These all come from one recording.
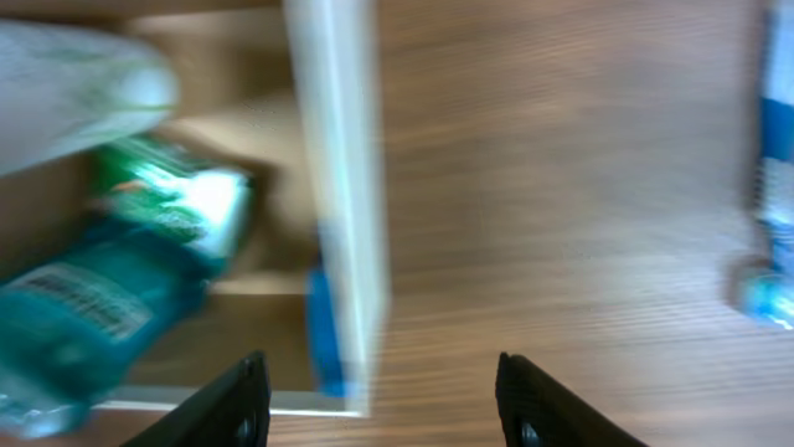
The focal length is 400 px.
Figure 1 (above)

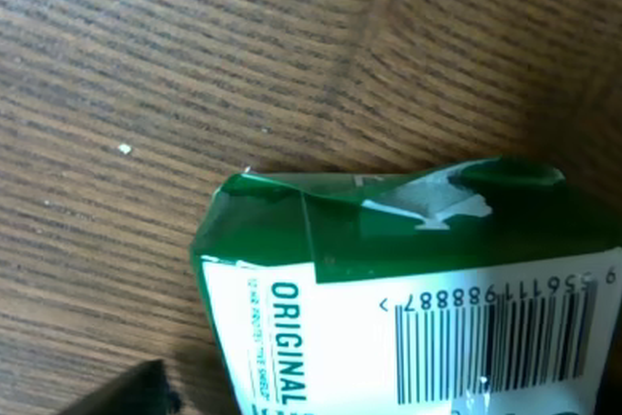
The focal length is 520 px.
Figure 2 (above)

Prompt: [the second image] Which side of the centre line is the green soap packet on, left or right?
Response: Right

